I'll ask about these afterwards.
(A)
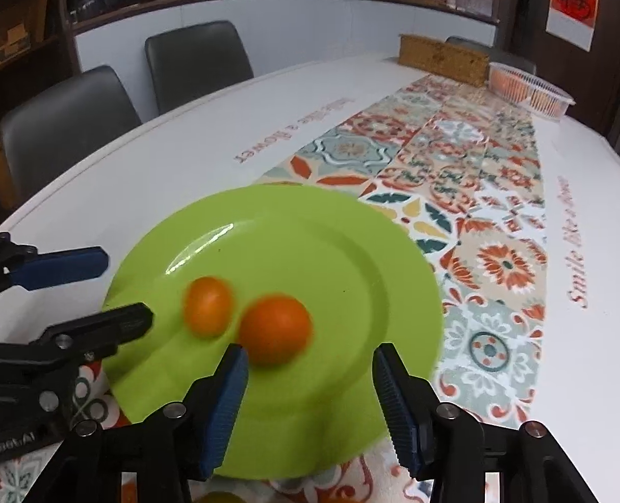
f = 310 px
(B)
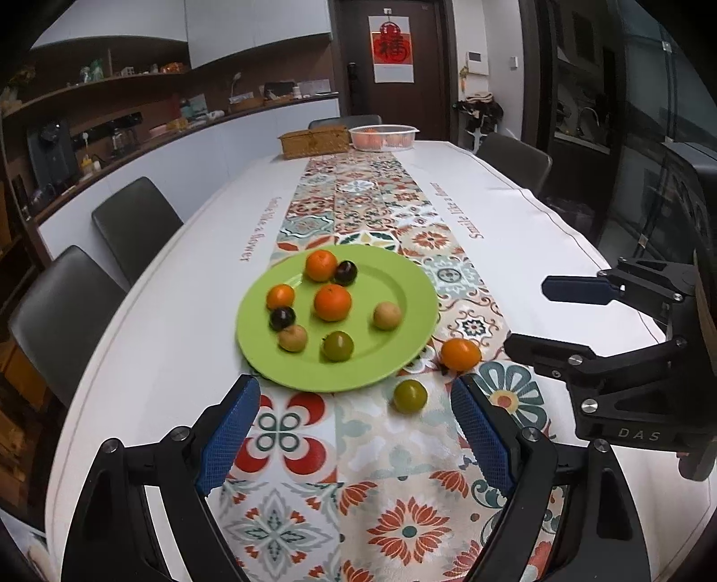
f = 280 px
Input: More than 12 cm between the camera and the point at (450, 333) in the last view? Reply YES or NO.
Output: YES
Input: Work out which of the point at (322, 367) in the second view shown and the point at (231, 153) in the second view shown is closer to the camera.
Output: point at (322, 367) in the second view shown
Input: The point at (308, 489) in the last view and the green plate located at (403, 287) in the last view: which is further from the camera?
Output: green plate located at (403, 287) in the last view
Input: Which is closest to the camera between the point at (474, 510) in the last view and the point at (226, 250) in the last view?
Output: point at (474, 510) in the last view
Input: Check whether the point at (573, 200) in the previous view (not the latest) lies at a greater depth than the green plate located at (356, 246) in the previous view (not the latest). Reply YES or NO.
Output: YES
